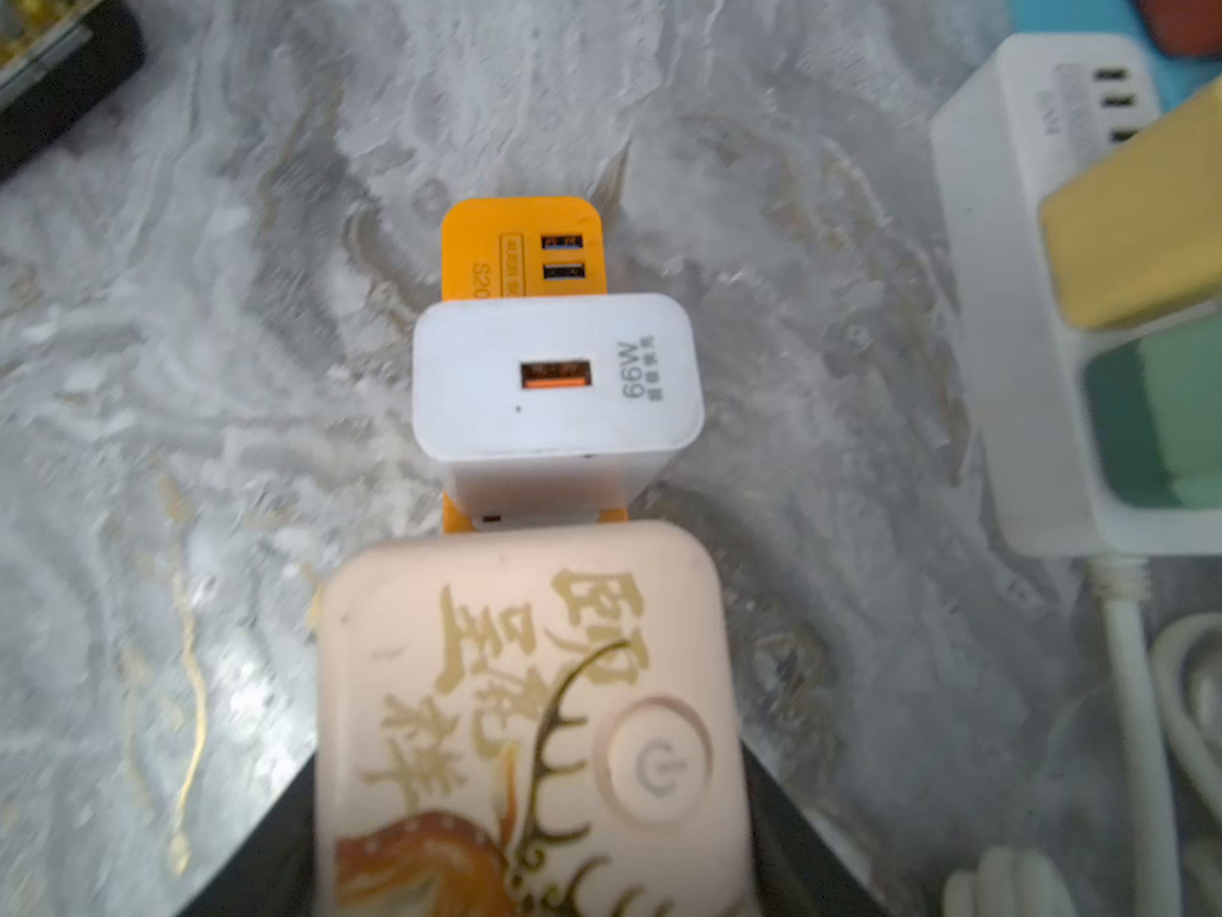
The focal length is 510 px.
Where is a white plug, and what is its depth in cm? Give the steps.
Position in the image: (556, 387)
Edges: (413, 413), (702, 400)
Size in the image = √((702 - 413)² + (413 - 400)²) = 289 px
Real size ≈ 4.7 cm
Distance = focal length × real size / size in the image = 510 × 4.7 / 289 = 8.3 cm
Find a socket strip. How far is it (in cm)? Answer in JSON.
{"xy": [1060, 97], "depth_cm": 15.6}
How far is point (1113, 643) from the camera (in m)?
0.153
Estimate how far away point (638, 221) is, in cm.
19.0
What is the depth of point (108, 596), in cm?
16.1
